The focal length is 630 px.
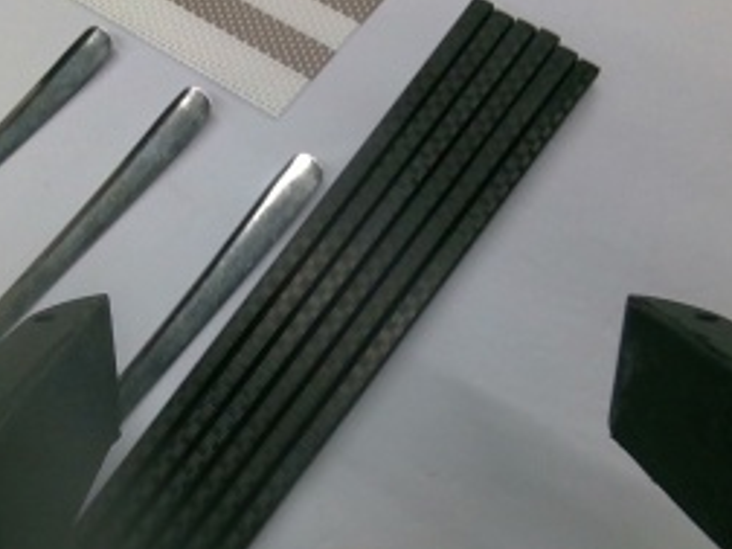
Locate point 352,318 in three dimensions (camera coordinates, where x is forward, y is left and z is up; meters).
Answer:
(0.139, 0.003, -0.010)

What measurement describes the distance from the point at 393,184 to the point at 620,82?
0.066 m

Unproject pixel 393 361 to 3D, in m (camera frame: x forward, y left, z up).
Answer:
(0.141, -0.006, -0.019)

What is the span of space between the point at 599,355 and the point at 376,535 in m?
0.062

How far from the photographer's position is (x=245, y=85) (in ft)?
0.543

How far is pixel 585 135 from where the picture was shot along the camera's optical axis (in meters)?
0.162

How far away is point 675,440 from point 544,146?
9.0 centimetres

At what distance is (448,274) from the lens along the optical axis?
0.146 metres

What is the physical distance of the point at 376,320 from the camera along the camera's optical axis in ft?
0.458

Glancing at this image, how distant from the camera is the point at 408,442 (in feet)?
0.442

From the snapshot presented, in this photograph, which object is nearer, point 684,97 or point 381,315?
point 381,315

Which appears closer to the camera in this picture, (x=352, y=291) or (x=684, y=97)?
(x=352, y=291)

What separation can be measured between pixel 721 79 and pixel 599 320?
2.92 inches

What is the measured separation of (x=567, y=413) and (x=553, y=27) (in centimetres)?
10.2

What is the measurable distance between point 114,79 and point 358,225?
80 millimetres

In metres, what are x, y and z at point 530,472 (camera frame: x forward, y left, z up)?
(0.133, -0.034, -0.041)

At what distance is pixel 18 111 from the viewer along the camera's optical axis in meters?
0.161

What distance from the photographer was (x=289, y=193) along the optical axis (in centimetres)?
15.2

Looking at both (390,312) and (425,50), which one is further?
(425,50)

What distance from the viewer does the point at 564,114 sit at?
160mm

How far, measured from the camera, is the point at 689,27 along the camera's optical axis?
0.174m
